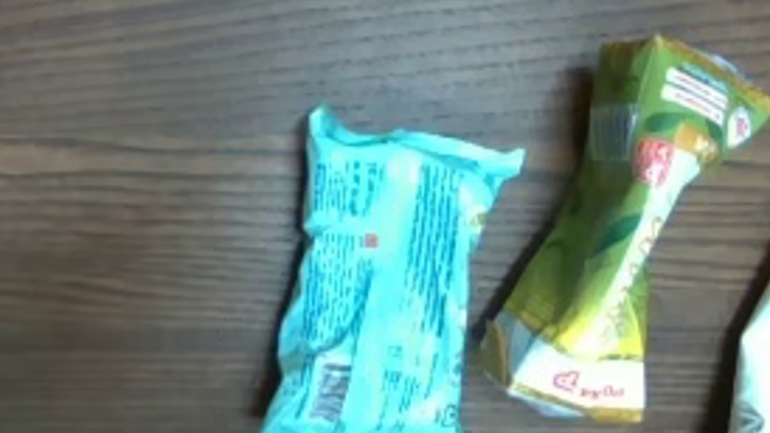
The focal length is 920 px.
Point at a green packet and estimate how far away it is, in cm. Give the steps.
Position in the image: (681, 111)
Edge pixels: (546, 408), (700, 52)
Size in the image = sqrt((700 - 546)**2 + (408 - 52)**2) = 388 px
Real size ~ 12.9 cm
Distance = focal length * real size / size in the image = 920 * 12.9 / 388 = 30.6 cm
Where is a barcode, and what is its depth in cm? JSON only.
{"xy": [333, 383], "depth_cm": 33.1}
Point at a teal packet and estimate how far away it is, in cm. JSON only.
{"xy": [406, 186], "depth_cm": 32.6}
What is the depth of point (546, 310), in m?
0.315
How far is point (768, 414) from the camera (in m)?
0.335
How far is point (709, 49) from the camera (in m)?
0.360
